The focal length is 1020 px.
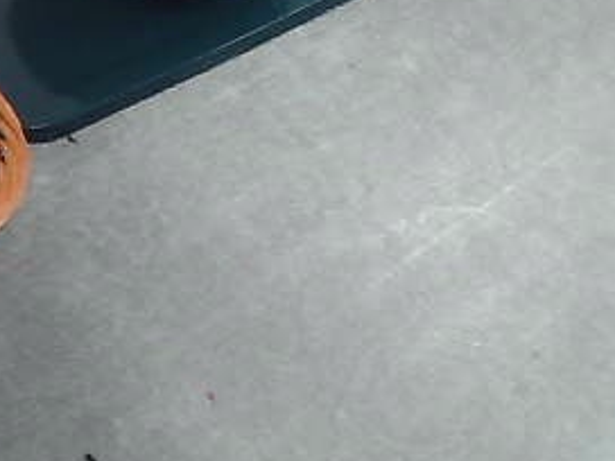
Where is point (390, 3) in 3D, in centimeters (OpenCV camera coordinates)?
(3.7, -9.9, 46.0)

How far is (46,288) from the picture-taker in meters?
0.355

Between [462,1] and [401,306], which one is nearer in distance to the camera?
[401,306]

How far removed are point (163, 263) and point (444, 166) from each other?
0.406ft

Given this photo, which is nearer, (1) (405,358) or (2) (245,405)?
(2) (245,405)

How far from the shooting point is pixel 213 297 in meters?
0.366

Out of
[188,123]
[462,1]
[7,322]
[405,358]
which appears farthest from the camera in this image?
[462,1]

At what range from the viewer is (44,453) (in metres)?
0.326

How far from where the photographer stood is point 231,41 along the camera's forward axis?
0.421 metres

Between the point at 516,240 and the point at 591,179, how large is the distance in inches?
2.06

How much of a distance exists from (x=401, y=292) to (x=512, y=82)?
12.4 cm

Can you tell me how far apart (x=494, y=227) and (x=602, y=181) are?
0.201 ft

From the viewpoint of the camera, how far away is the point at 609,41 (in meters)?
0.480

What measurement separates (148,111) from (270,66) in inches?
2.18

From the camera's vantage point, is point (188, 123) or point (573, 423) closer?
point (573, 423)

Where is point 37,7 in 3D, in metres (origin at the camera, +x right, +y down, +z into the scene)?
(-0.100, -0.083, 0.410)

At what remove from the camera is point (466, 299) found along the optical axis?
1.275ft

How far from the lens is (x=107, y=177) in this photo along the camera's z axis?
1.254 feet

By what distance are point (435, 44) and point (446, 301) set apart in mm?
127

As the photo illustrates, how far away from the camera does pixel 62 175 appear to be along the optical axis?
1.242ft

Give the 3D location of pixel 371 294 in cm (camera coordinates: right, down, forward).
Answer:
(2.4, 2.4, 38.1)

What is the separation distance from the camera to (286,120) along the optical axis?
0.414 meters

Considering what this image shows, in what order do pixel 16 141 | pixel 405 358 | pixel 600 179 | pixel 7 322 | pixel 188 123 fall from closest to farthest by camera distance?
pixel 16 141 < pixel 7 322 < pixel 405 358 < pixel 188 123 < pixel 600 179
